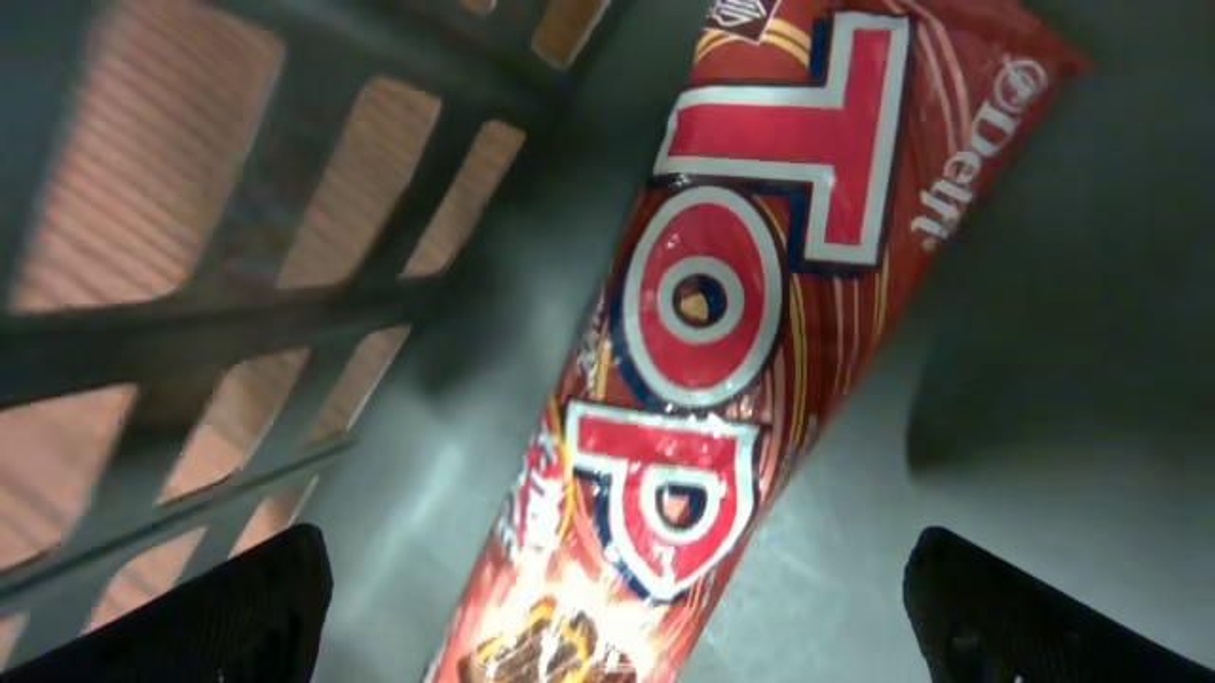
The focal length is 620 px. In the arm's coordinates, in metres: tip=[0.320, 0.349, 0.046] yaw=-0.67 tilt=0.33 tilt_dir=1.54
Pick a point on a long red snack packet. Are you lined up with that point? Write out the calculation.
Long red snack packet: pixel (741, 361)
Spot straight below the gripper: (615, 536)
Error right in the image ~ 0.019 m
Error up in the image ~ 0.031 m
Image right, in the arm's axes = (cos(yaw), sin(yaw)) = (cos(-0.67), sin(-0.67)) = (0.784, -0.621)
Image up, in the arm's axes = (-sin(yaw), cos(yaw)) = (0.621, 0.784)
Move = error right * image right + error up * image up = 0.019 * (0.784, -0.621) + 0.031 * (0.621, 0.784) = (0.034, 0.013) m
Target = tip + move = (0.320, 0.349) + (0.034, 0.013) = (0.354, 0.362) m
Distance to move = sqrt(0.034**2 + 0.013**2) = 0.036 m
Lined up (within 0.02 m)? 0.036 >= 0.02, so no
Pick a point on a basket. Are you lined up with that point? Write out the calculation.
Basket: pixel (143, 338)
Spot straight below the gripper: (615, 536)
Error right in the image ~ -0.034 m
Error up in the image ~ 0.040 m
Image right, in the arm's axes = (cos(yaw), sin(yaw)) = (cos(-0.67), sin(-0.67)) = (0.784, -0.621)
Image up, in the arm's axes = (-sin(yaw), cos(yaw)) = (0.621, 0.784)
Move = error right * image right + error up * image up = -0.034 * (0.784, -0.621) + 0.040 * (0.621, 0.784) = (-0.002, 0.052) m
Target = tip + move = (0.320, 0.349) + (-0.002, 0.052) = (0.318, 0.401) m
Distance to move = sqrt((-0.002)**2 + 0.052**2) = 0.052 m
Lined up (within 0.02 m)? 0.052 >= 0.02, so no
